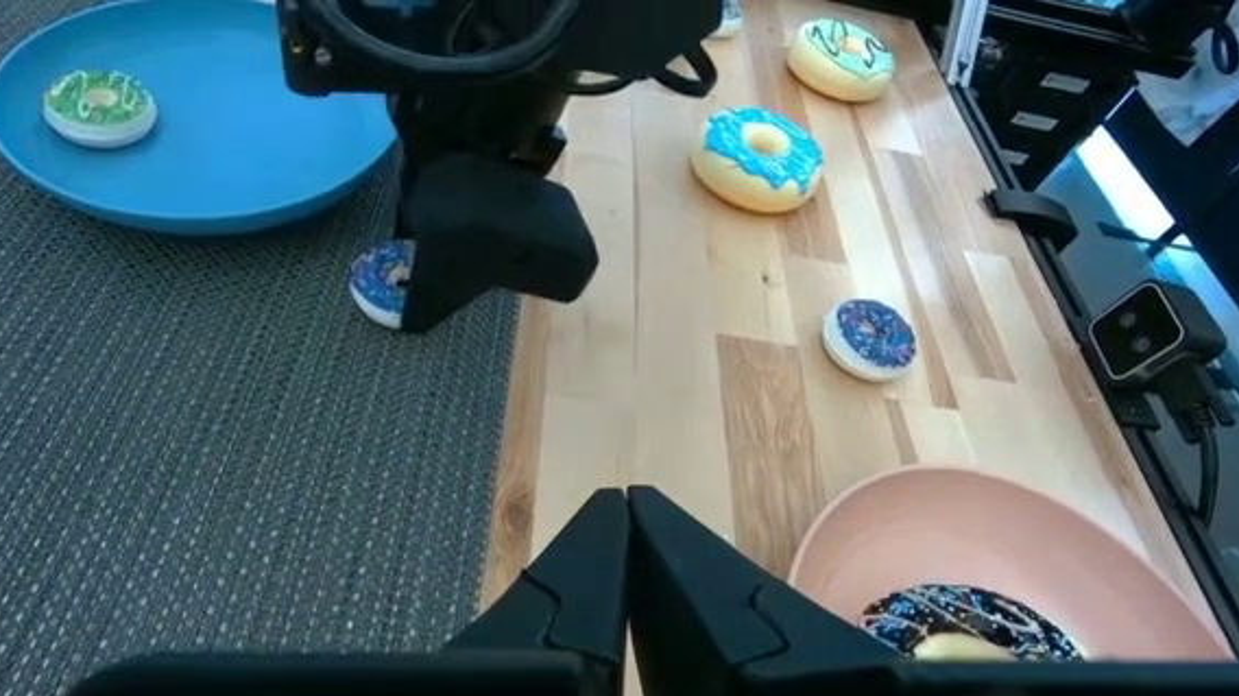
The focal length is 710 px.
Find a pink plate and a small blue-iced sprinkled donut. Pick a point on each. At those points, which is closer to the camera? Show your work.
Pink plate: pixel (936, 524), depth ≈ 31.8 cm
Small blue-iced sprinkled donut: pixel (758, 156), depth ≈ 43.2 cm
Comparison: 31.8 < 43.2
Answer: pink plate
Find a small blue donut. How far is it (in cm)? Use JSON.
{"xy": [378, 280], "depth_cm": 33.2}
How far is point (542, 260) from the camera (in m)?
0.24
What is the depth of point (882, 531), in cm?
30.9
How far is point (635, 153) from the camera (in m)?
0.46
